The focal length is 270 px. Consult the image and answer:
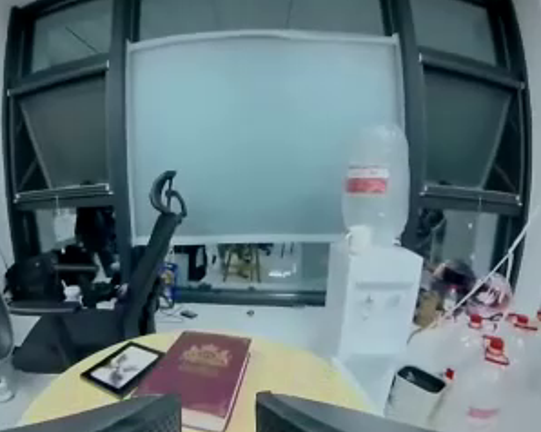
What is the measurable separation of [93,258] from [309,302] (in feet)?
4.82

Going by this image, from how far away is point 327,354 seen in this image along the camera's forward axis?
1.13 m

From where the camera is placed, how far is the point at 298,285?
5.880ft

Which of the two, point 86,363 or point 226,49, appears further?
point 226,49

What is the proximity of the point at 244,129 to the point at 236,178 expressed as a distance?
0.28 metres

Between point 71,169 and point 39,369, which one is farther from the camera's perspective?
point 71,169

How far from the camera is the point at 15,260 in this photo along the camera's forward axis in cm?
143.8

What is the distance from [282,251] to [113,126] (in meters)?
1.28

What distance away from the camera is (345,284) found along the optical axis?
1.02 m

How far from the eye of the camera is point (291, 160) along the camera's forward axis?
1588 millimetres

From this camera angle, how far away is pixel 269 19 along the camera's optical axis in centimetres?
157.3

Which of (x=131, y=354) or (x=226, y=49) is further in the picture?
(x=226, y=49)

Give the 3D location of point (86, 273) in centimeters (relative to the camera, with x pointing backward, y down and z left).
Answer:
(-118.8, 27.4, 93.7)

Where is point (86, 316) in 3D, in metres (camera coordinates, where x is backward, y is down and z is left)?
(-1.086, 0.475, 0.888)

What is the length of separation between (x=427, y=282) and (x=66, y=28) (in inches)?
125.30

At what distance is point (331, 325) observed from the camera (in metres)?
1.15

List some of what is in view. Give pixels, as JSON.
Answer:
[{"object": "frosted glass wall", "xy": [262, 137]}]

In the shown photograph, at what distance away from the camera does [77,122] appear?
1.52 meters
